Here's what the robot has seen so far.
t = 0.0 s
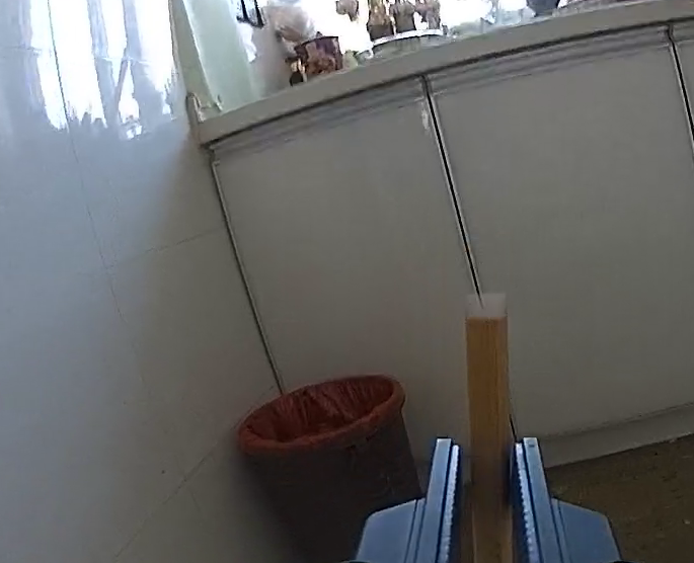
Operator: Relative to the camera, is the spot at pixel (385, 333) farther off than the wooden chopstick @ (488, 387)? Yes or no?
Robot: Yes.
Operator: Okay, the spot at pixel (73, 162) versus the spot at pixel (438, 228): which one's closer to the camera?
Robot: spot at pixel (73, 162)
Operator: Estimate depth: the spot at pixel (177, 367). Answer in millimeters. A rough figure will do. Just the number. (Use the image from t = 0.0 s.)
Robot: 876
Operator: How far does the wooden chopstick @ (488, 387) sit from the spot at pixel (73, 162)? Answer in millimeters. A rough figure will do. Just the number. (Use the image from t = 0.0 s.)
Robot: 759
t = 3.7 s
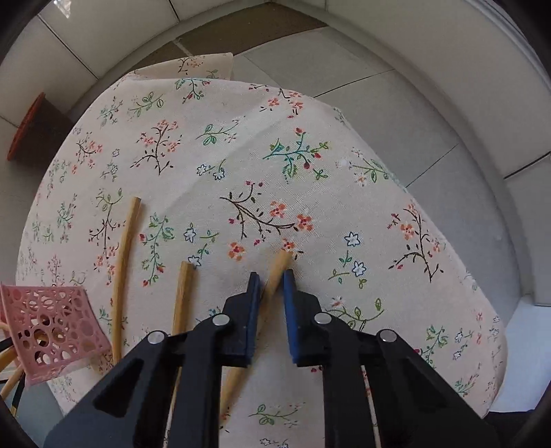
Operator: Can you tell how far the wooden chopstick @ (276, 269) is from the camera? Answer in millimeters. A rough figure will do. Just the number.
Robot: 125
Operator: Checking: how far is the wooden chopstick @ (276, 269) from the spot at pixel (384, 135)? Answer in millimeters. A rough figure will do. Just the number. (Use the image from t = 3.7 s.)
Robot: 450
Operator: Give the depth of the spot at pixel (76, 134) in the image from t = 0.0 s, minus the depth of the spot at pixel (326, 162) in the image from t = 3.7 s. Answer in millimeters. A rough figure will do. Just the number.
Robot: 626
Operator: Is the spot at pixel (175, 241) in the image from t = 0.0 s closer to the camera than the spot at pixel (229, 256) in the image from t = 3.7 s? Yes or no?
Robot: No.
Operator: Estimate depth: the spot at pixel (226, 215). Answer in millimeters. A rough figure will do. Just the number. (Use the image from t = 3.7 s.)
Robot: 135
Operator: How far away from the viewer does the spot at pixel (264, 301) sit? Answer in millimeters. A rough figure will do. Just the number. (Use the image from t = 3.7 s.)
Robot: 123
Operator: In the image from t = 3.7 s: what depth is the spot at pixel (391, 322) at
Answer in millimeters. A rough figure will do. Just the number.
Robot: 112
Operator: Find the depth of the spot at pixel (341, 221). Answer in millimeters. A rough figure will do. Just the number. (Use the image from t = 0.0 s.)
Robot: 1050
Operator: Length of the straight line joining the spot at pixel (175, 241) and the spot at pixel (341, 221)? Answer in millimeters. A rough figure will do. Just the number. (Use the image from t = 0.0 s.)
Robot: 281
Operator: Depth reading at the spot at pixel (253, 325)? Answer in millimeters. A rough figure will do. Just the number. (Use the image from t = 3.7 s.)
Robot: 83
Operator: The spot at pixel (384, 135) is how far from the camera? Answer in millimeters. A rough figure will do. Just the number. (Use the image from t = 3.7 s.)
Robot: 408
